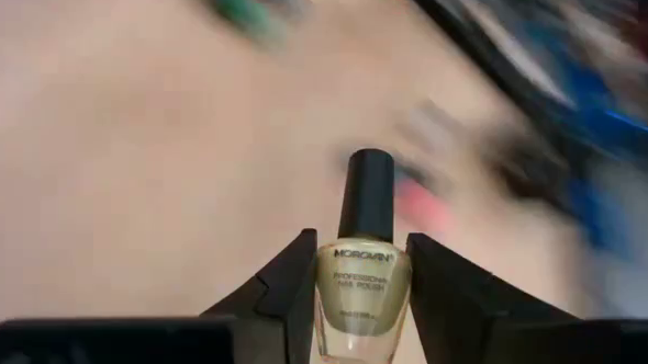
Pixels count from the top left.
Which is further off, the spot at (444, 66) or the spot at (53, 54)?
The spot at (444, 66).
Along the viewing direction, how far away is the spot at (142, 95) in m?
0.191 meters.
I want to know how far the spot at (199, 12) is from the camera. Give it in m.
0.236 meters.
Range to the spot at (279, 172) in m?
0.222 meters.
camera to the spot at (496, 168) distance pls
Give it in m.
0.389 meters.
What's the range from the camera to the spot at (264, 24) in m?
0.267 meters.
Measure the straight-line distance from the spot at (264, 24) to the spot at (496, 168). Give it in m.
0.284 meters.
